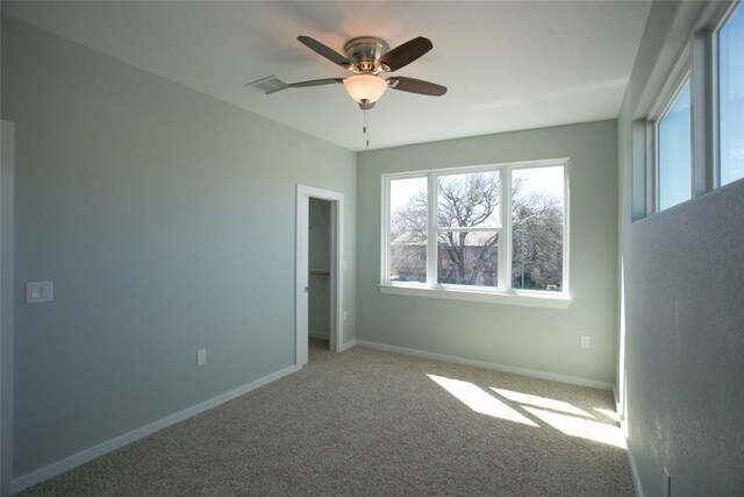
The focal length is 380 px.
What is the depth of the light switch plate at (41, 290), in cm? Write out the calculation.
Edges: (25, 292), (53, 292)
Physical size ≈ 16.4 cm
Size in pixels = 53 − 25 = 28 px
Distance from the camera = focal length × physical size ÷ size in pixels = 380 × 16.4 ÷ 28 = 222.6 cm
